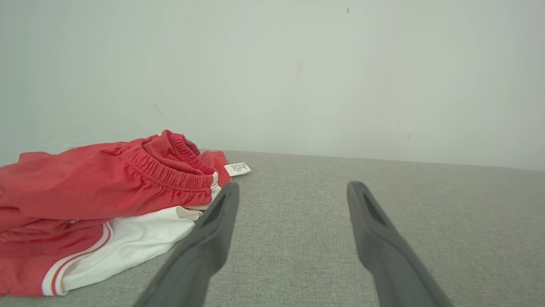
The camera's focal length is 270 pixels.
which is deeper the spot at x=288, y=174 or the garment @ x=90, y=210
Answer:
The spot at x=288, y=174.
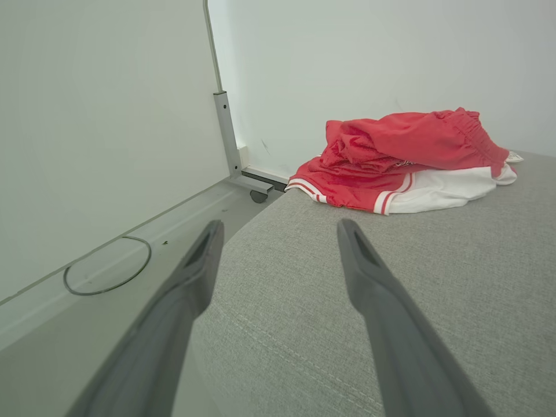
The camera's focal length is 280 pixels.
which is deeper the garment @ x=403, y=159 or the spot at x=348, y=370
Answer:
The garment @ x=403, y=159.
